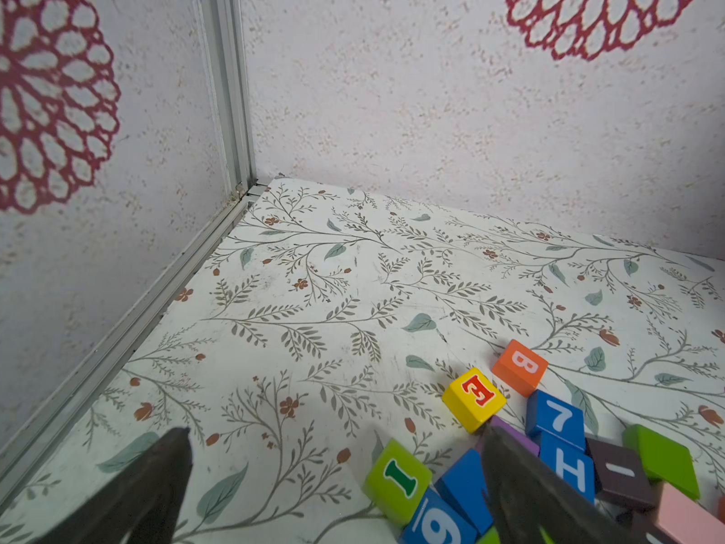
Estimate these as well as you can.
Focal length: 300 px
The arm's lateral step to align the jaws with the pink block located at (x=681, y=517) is 187 mm to the right.
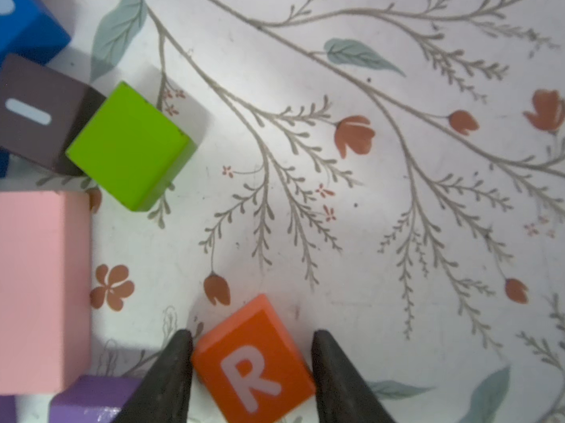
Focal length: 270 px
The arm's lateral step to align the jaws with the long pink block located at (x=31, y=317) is 71 mm to the left.
